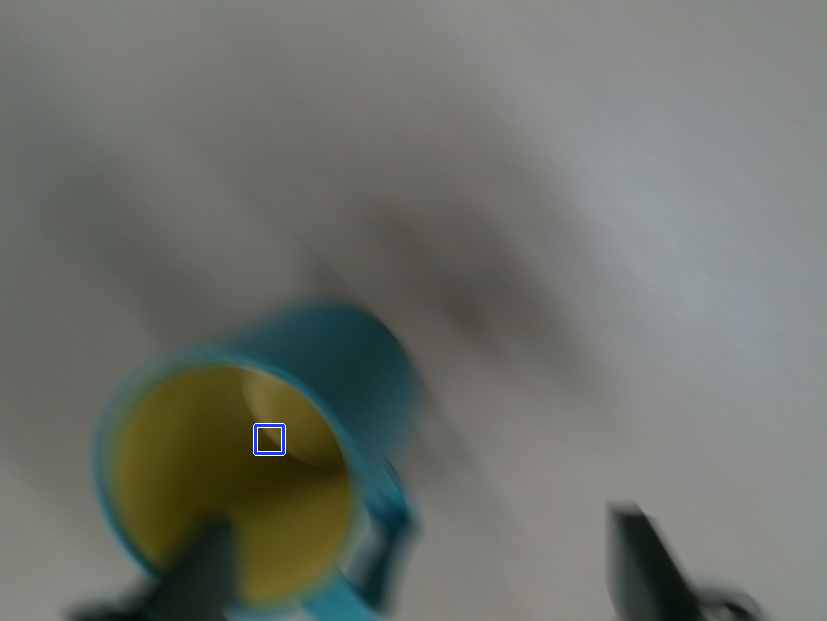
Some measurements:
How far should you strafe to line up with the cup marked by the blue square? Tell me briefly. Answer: 74 mm to the left.
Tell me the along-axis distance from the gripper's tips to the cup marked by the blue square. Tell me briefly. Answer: About 109 mm.
